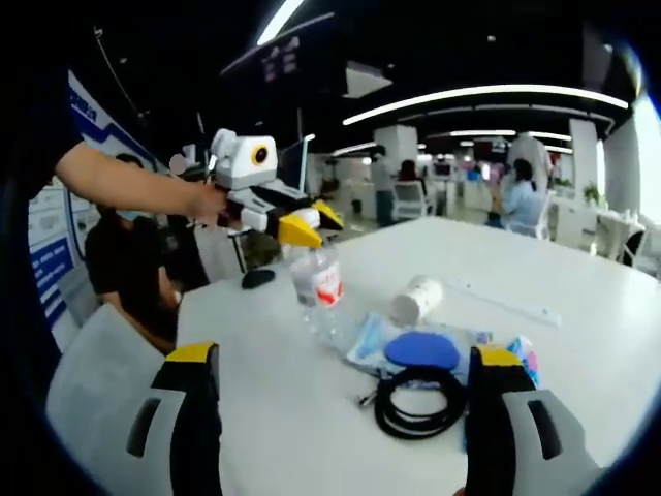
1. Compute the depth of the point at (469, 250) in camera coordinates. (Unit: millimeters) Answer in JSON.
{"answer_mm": 623}
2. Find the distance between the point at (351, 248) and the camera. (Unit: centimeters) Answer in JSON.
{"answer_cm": 76.5}
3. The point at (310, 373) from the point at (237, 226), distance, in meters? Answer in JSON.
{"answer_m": 0.237}
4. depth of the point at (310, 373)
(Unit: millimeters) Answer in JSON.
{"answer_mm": 276}
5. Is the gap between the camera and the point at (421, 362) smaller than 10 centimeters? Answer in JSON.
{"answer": false}
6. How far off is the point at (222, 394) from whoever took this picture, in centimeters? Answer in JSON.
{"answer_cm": 23.0}
